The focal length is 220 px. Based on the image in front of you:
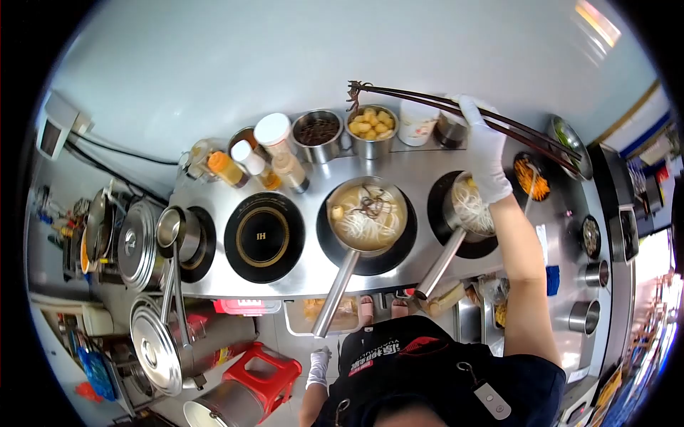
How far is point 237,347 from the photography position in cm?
95.4

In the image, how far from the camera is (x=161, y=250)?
1.807 ft

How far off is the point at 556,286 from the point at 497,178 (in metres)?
0.658

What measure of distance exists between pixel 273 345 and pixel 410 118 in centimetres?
149.3

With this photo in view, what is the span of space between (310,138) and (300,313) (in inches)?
31.15

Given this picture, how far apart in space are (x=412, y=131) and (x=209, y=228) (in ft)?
2.435

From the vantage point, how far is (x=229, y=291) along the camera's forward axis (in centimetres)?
82.4

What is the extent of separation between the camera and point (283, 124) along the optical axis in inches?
22.64

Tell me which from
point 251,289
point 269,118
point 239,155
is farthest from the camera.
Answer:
point 251,289

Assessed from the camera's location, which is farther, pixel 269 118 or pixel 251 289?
pixel 251 289

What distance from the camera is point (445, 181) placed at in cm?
65.6

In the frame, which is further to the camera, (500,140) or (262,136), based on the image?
(262,136)

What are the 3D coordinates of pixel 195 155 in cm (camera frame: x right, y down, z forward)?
(-56.5, -24.4, 59.0)

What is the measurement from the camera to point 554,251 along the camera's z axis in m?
0.561

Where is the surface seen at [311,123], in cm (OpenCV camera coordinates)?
(-13.9, -31.6, 62.4)

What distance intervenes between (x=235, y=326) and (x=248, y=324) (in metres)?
0.146

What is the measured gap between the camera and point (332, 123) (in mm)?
639

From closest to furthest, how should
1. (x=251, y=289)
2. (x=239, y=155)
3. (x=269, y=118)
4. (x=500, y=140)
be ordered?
1. (x=500, y=140)
2. (x=239, y=155)
3. (x=269, y=118)
4. (x=251, y=289)

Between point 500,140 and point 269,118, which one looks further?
point 269,118

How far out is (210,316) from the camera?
2.976 feet

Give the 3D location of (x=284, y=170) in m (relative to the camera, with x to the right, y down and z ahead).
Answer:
(-0.180, -0.137, 0.520)

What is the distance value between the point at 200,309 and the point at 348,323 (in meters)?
0.849

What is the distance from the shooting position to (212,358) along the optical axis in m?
0.719
